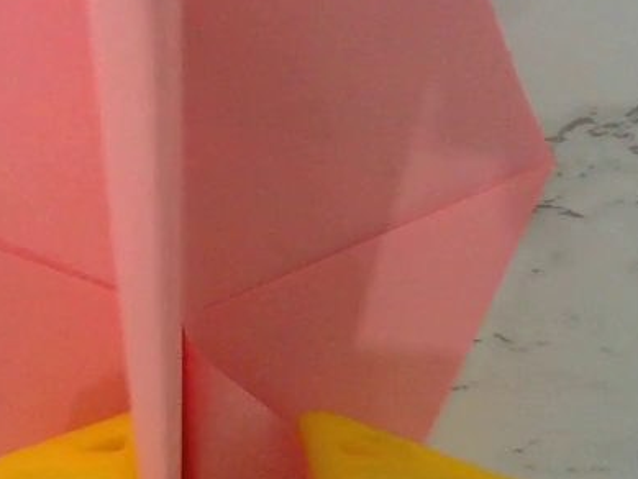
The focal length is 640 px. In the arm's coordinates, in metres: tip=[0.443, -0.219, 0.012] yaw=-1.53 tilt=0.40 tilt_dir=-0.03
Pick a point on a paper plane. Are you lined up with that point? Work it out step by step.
Paper plane: at (328, 100)
Spot straight below the gripper: (234, 445)
Gap right in the picture ≈ 0.012 m
Gap up in the picture ≈ 0.050 m
Picture right, in the arm's axes = (cos(yaw), sin(yaw)) = (cos(-1.53), sin(-1.53)) = (0.041, -0.999)
Picture up, in the arm's axes = (-sin(yaw), cos(yaw)) = (0.999, 0.041)
Move = gap right × picture right + gap up × picture up = 0.012 × (0.041, -0.999) + 0.050 × (0.999, 0.041) = (0.050, -0.010) m
New position = tip + move = (0.443, -0.219) + (0.050, -0.010) = (0.493, -0.229) m
Distance to move = √(0.050² + (-0.010)²) = 0.051 m
Lined up (within 0.02 m)? 0.051 ≥ 0.02, so no
